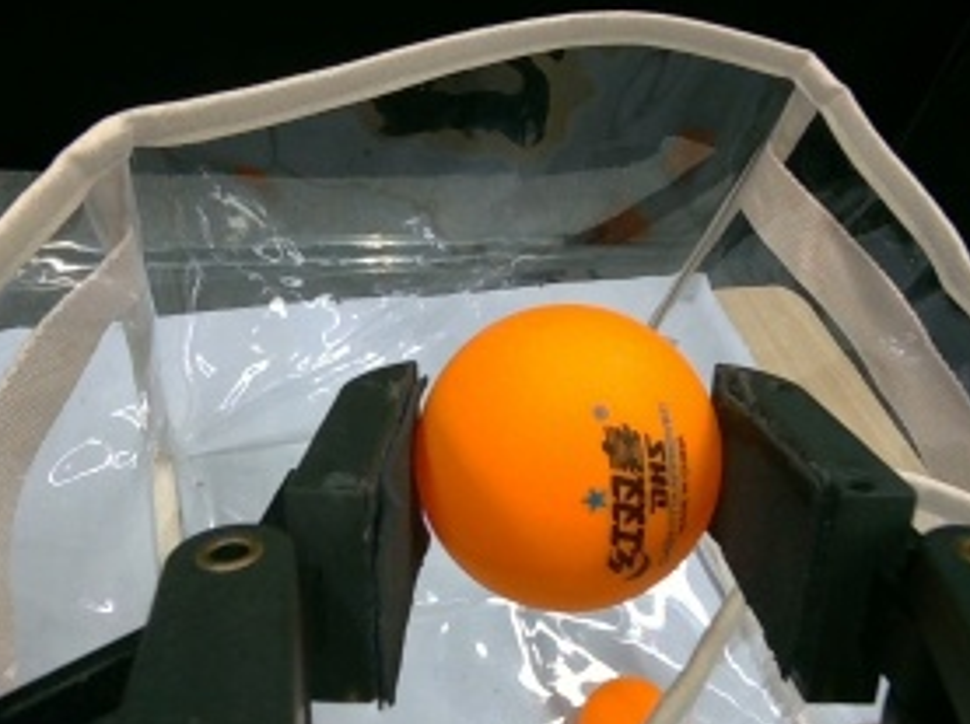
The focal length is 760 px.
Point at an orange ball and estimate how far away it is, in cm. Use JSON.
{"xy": [569, 452], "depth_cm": 7.9}
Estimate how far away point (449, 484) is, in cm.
8.6
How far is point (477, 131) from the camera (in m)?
0.270
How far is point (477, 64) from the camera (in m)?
0.218
